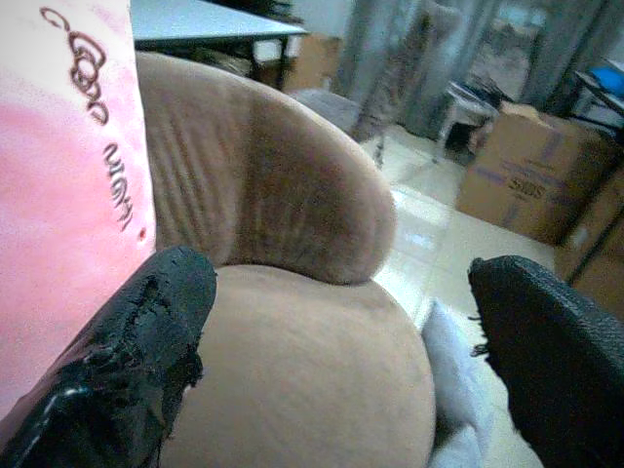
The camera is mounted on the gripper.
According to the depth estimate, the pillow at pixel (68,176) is 24.8 cm from the camera.
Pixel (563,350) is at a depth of 7.1 cm.
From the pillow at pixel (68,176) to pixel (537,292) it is 26.3 cm.
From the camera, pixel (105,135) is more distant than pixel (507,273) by 17.9 cm.
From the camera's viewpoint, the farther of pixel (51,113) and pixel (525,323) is pixel (51,113).
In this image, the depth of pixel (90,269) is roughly 27.9 cm.
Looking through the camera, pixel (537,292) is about 7.9 cm away.
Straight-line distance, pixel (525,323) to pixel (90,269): 28.0 cm.
